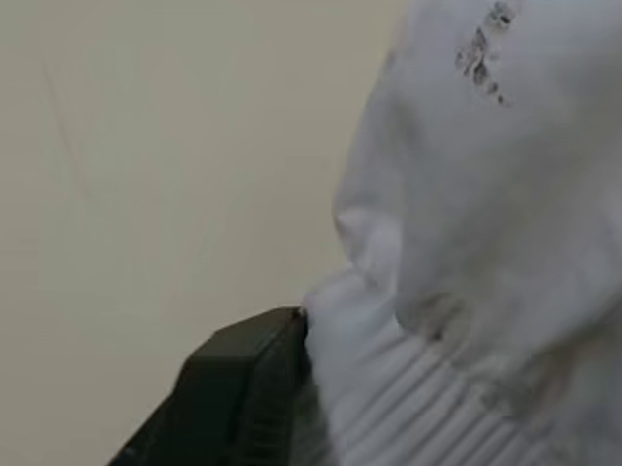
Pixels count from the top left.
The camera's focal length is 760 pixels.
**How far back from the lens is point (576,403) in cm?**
In camera coordinates, point (576,403) has a depth of 8.5cm.

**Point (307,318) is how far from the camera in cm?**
Point (307,318) is at a depth of 9.4cm.

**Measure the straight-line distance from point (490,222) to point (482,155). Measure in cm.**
Point (490,222) and point (482,155) are 0.8cm apart.

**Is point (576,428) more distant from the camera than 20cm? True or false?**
false

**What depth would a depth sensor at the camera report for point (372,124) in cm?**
Along the camera's viewing axis, point (372,124) is 9.0cm out.

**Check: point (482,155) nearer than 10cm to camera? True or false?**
true

